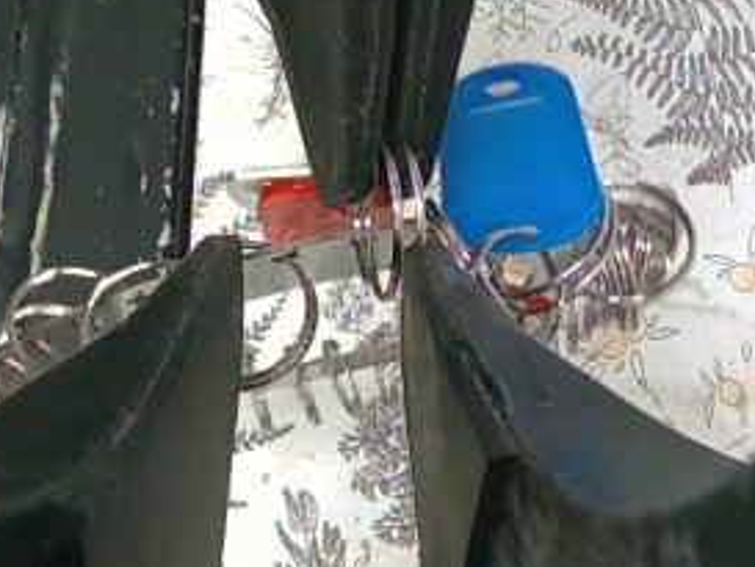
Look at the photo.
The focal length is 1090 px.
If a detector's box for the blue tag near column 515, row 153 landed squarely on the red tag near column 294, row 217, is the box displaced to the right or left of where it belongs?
Left
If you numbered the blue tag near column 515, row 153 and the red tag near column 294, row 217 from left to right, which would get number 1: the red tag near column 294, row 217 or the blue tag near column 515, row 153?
The red tag
